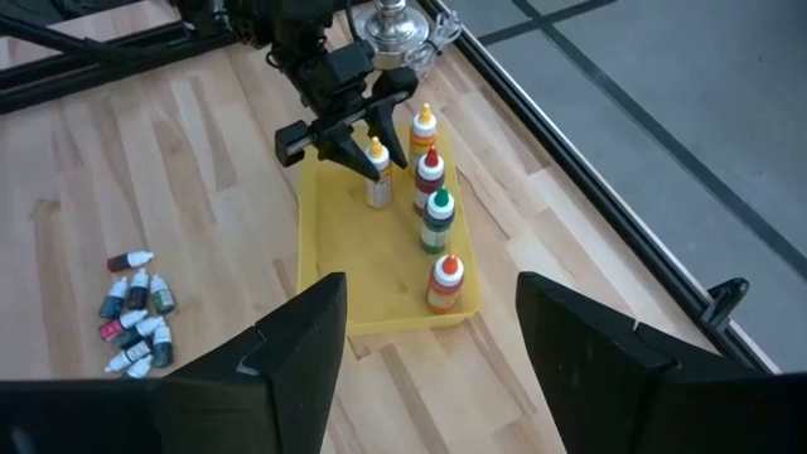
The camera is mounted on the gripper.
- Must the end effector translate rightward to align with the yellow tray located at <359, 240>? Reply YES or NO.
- NO
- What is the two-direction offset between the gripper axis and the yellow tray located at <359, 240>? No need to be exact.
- 0.06 m left and 0.14 m down
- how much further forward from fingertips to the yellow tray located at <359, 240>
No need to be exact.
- 0.38 m
